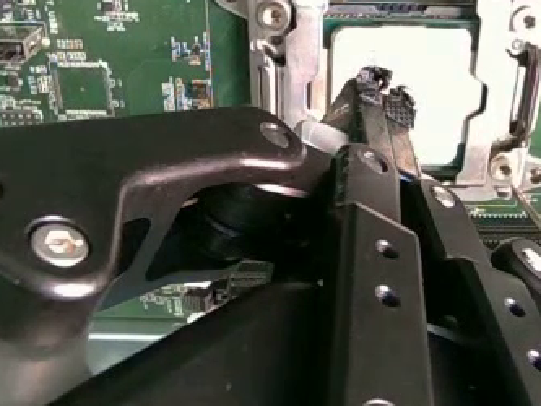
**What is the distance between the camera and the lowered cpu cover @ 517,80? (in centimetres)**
around 17.7 centimetres

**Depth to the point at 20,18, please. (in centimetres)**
around 18.4 centimetres

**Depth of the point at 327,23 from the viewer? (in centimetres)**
around 17.3 centimetres

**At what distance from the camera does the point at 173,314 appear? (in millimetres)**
around 235 millimetres

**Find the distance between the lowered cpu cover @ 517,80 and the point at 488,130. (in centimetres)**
around 1.7 centimetres

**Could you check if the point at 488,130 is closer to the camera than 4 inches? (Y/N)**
N

